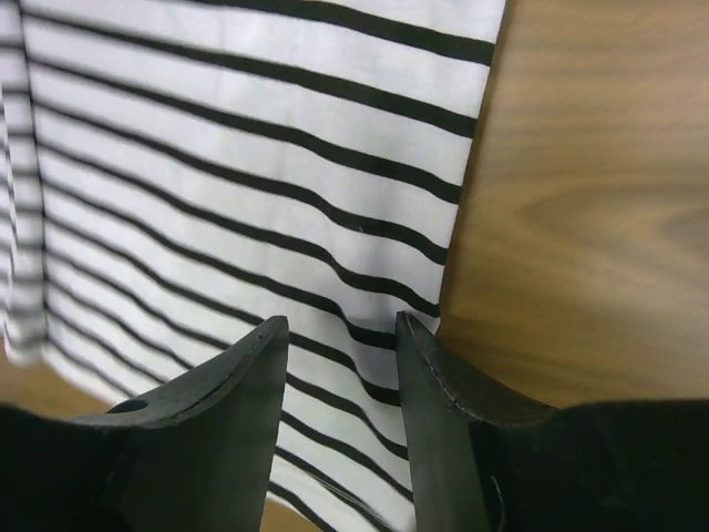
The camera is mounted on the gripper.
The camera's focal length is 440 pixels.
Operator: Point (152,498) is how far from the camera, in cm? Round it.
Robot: About 6 cm from the camera.
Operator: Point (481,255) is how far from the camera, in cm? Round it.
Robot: About 13 cm from the camera.
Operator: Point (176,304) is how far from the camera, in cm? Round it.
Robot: About 20 cm from the camera.
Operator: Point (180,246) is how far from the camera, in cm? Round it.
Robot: About 19 cm from the camera.
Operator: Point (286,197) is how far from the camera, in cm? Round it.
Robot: About 16 cm from the camera.
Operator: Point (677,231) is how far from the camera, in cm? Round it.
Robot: About 11 cm from the camera.
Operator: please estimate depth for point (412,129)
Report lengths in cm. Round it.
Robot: Somewhere near 13 cm.
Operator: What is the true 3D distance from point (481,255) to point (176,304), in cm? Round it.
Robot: I'd say 14 cm.
